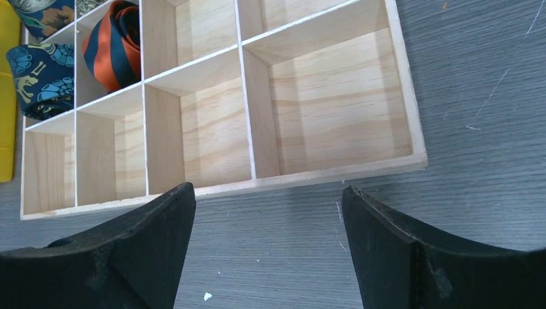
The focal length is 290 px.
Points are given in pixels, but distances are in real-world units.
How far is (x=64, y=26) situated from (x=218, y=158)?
267 mm

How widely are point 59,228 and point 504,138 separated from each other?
19.81 inches

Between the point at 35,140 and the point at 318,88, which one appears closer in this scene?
the point at 318,88

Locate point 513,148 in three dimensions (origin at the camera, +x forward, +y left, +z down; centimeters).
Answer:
(18.3, -15.4, -0.4)

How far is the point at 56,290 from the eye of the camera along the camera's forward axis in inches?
2.20

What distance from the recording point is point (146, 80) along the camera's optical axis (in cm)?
27.0

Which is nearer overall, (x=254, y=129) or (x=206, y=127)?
(x=254, y=129)

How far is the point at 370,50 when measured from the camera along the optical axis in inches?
8.94

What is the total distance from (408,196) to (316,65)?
0.128m

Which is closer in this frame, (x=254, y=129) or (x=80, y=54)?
(x=254, y=129)

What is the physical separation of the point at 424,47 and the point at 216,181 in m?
0.208

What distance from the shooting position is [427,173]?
20.4 centimetres

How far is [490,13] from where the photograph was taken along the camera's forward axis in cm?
19.7

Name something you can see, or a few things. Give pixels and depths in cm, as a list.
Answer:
- orange-striped roll (113,45): 28.0 cm

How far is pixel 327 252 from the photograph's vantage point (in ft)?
0.751

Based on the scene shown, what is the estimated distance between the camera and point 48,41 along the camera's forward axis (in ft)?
1.176

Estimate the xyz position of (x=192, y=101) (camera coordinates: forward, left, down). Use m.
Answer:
(0.304, 0.084, -0.056)

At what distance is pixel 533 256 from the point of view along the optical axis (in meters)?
0.043
